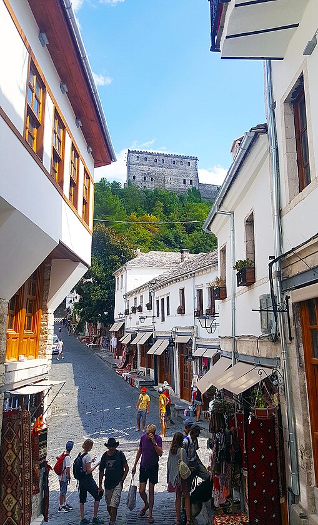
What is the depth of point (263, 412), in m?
5.742
